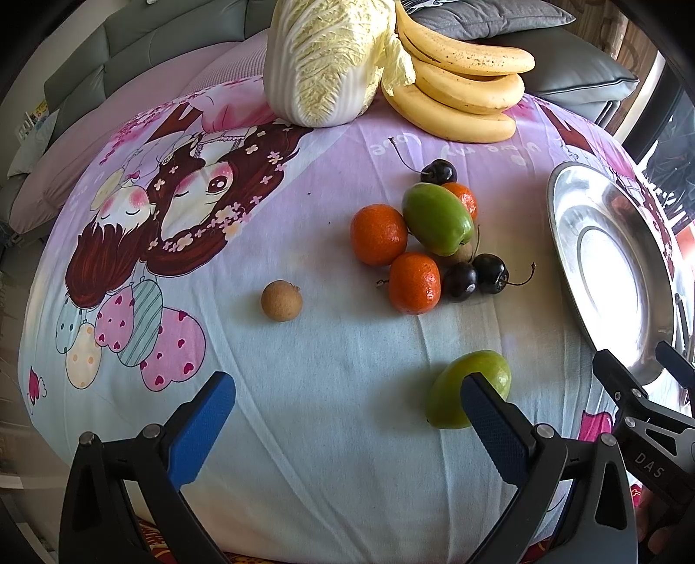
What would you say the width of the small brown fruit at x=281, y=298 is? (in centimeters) 2.5 centimeters
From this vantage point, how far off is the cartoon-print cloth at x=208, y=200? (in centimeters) 20.8 centimeters
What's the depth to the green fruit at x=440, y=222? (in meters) 0.139 meters
